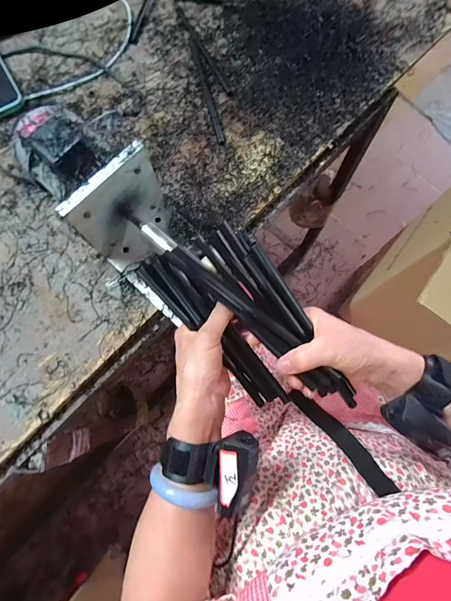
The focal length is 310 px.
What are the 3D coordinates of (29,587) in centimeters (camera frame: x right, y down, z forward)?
(-63.3, 92.8, 101.5)

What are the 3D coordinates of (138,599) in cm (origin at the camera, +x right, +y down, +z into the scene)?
(-7.1, 24.5, 25.7)

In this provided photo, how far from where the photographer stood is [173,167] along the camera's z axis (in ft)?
1.527

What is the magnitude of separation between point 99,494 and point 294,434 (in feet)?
3.172

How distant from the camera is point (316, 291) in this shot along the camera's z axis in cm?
120.5

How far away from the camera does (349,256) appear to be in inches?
49.41

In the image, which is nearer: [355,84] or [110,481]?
[355,84]

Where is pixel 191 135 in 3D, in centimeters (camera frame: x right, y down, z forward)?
(-5.2, -25.5, 47.9)

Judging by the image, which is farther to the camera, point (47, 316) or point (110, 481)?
point (110, 481)

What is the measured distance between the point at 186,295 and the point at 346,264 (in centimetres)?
109.2

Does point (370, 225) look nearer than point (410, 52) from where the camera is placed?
No

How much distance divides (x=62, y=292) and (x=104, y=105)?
0.314 m

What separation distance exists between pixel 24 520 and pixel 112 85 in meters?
1.268

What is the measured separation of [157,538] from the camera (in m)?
0.275

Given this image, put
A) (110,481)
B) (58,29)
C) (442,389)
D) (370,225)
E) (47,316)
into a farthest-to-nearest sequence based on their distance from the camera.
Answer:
(370,225) → (110,481) → (58,29) → (47,316) → (442,389)

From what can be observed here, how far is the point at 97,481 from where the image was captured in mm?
1062

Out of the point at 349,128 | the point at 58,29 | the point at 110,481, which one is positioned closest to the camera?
the point at 349,128

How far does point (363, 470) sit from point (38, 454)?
377 mm

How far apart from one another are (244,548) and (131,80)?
0.660 metres

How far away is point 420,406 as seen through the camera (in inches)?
11.41

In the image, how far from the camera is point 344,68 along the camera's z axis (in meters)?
0.490

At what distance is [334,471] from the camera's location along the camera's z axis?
1.092ft

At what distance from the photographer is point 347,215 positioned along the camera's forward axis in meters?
1.268
